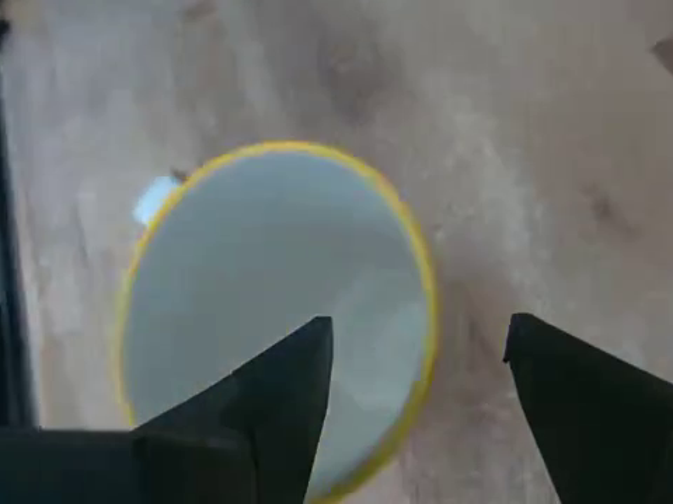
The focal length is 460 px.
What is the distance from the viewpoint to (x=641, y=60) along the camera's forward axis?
18.2cm

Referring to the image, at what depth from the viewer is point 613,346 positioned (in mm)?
162

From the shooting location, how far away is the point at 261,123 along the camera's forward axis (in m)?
0.249

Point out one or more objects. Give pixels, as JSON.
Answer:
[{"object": "mug", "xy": [271, 300]}]

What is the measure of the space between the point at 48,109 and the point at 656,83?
357 millimetres

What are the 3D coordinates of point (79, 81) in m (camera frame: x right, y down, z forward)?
(-0.169, -0.113, 0.315)

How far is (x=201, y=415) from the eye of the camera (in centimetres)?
6.1

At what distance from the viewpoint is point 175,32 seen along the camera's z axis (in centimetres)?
29.2

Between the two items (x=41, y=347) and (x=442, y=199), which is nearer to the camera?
(x=442, y=199)

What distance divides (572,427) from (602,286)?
114mm

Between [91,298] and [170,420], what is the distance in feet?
0.769

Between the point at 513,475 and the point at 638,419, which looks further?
the point at 513,475

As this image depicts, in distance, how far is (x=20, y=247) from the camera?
11.73 inches

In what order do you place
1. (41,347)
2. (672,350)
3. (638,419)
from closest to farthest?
(638,419) → (672,350) → (41,347)

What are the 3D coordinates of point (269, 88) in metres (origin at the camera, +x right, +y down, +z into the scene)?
(-0.036, -0.090, 0.253)

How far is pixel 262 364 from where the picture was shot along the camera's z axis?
0.078 metres

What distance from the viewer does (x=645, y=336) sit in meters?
0.158

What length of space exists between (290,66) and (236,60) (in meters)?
0.037
